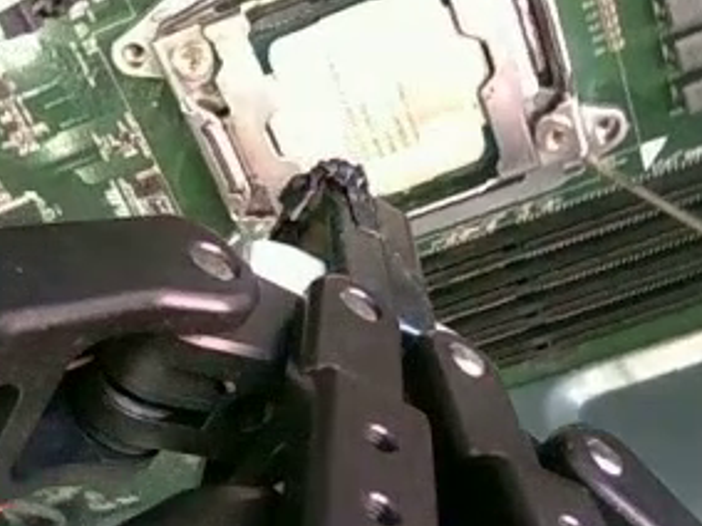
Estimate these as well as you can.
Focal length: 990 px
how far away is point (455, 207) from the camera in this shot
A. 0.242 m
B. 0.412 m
A

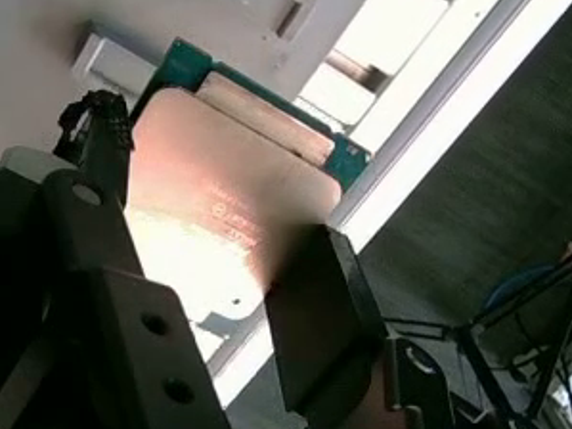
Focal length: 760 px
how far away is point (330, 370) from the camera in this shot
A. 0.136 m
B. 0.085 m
A

